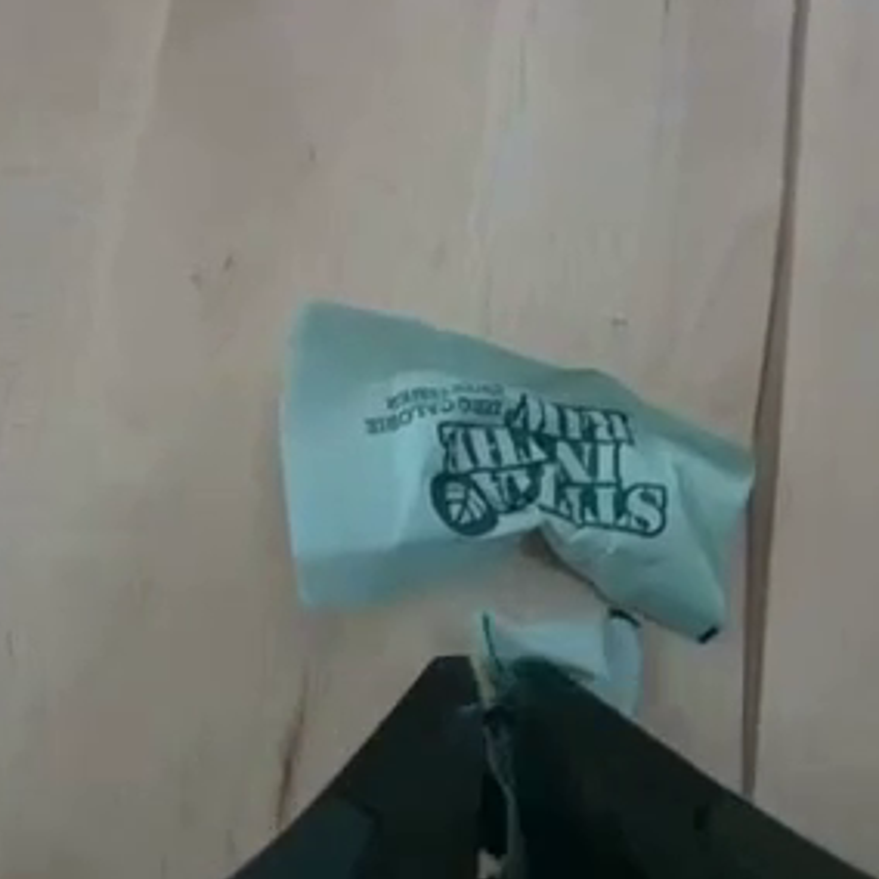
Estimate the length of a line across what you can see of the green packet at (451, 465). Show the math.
Physical size: about 5.5 cm
Edges: (281, 451), (747, 492)
Size in pixels = sqrt((747 - 281)^2 + (492 - 451)^2) = 468 px
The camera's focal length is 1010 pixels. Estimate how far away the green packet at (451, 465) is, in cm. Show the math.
Distance = focal length * physical size / size in pixels = 1010 * 5.5 / 468 = 11.9 cm
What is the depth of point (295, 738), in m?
0.119
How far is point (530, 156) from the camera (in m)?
0.134
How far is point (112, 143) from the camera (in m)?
0.130
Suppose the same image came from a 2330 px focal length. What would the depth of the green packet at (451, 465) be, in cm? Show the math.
Distance = focal length * physical size / size in pixels = 2330 * 5.5 / 468 = 27.4 cm
